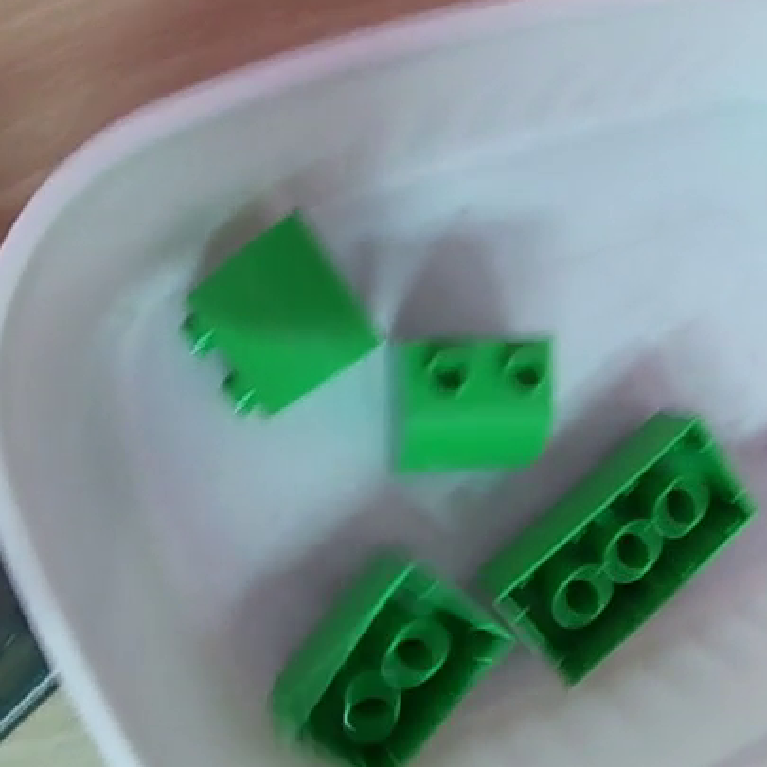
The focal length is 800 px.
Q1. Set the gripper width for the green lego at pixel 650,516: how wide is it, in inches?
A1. 1.4 in

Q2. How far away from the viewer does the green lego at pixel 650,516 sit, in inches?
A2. 7.2 in

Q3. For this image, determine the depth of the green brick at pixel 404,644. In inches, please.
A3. 6.9 in

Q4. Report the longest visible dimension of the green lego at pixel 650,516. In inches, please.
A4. 2.5 in

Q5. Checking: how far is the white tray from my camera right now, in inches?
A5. 8.0 in

